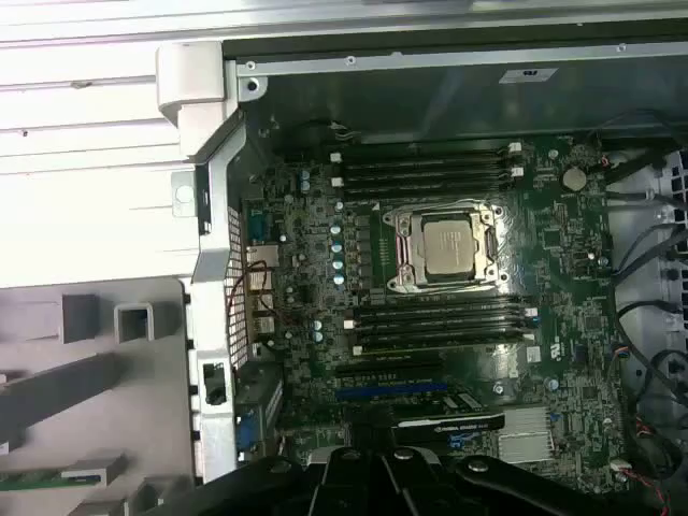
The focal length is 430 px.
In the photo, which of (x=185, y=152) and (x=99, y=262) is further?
(x=99, y=262)

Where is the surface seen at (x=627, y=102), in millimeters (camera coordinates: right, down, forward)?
(204, -116, 301)

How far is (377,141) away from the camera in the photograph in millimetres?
360

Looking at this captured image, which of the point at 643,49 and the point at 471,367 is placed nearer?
the point at 643,49

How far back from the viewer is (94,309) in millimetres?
362

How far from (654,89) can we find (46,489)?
0.530 m

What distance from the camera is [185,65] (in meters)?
0.209

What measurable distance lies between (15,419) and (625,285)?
457 mm

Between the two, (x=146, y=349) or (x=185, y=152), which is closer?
(x=185, y=152)

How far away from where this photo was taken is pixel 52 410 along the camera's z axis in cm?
28.0

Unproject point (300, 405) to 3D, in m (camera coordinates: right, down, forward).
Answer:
(-0.034, 0.117, 0.351)

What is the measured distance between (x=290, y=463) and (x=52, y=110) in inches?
16.18

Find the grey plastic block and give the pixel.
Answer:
(105,469)

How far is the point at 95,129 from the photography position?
37.6cm

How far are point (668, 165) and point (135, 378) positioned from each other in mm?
501

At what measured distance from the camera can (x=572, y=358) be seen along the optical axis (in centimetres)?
35.9

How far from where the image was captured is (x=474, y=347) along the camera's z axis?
35.8cm

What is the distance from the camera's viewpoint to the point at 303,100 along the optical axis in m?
0.260
